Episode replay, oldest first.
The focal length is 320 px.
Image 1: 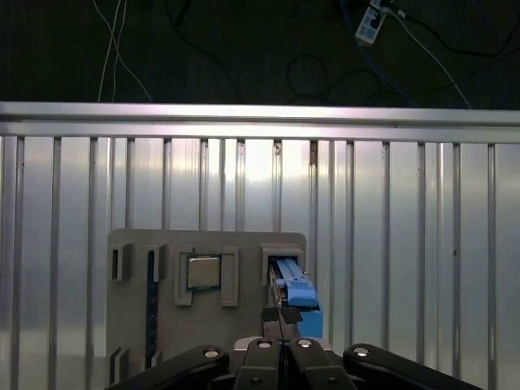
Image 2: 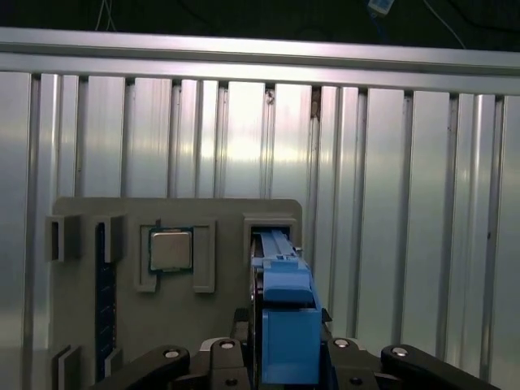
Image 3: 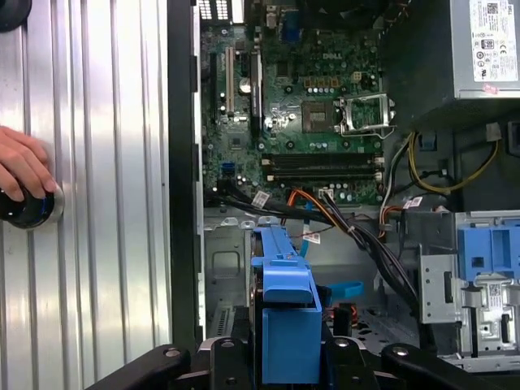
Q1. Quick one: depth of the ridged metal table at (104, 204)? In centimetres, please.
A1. around 43.4 centimeters

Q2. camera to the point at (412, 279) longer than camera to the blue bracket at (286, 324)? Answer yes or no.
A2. yes

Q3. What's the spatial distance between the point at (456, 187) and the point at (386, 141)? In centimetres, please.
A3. around 10.5 centimeters

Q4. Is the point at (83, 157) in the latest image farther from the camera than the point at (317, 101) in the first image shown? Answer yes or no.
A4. no

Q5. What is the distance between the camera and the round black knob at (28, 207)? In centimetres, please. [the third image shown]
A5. around 38.1 centimeters

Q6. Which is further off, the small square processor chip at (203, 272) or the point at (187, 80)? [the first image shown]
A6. the point at (187, 80)

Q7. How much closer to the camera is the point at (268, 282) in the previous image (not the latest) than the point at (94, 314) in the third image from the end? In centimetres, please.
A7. 22.7 centimeters

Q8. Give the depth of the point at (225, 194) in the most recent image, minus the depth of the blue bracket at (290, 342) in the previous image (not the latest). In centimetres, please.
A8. 29.7 centimeters

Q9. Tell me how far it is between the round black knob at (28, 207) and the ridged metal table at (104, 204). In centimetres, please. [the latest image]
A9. around 8.6 centimeters

